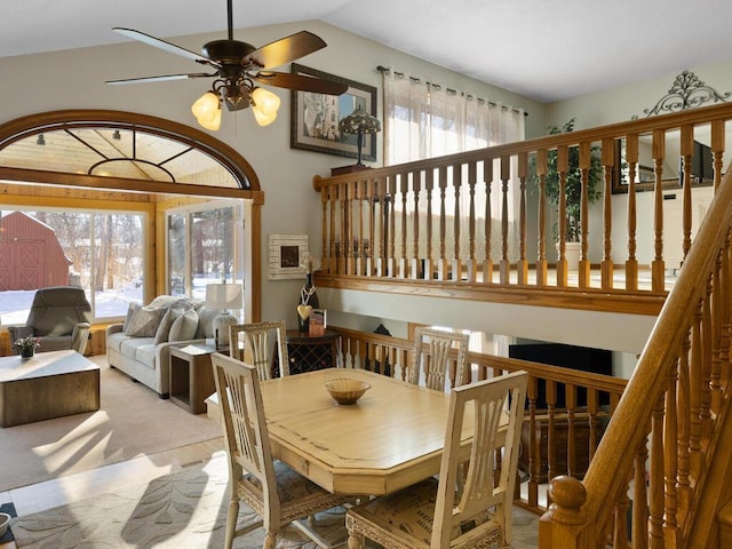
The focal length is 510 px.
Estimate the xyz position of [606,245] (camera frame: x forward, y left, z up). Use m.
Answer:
(2.65, -1.26, 0.15)

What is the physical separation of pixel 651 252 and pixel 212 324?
531 centimetres

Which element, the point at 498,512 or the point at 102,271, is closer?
the point at 498,512

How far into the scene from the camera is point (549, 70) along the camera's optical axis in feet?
20.3

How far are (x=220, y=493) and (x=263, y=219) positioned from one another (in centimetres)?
232

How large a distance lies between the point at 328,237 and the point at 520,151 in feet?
7.43

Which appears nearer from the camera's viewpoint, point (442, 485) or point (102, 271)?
point (442, 485)

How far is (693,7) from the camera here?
4629 mm

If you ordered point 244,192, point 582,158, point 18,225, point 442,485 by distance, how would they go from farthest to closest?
point 18,225, point 244,192, point 582,158, point 442,485

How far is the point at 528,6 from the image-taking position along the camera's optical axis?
466 centimetres

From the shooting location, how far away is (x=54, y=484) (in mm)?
3469

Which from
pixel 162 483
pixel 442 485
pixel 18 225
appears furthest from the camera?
pixel 18 225

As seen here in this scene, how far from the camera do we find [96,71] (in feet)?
12.1

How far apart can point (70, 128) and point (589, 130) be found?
344 centimetres

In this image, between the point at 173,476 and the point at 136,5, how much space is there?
3.14 m

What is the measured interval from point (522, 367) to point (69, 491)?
3055 millimetres

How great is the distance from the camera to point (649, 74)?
6.19 metres

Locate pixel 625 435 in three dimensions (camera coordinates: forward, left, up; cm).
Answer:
(116, -59, -37)

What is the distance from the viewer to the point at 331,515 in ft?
10.1

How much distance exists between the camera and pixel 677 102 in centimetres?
603

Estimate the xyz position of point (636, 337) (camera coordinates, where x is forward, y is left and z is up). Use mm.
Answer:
(2553, -1361, -319)

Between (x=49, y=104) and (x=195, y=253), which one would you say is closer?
(x=49, y=104)

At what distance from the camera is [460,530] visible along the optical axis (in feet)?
6.82
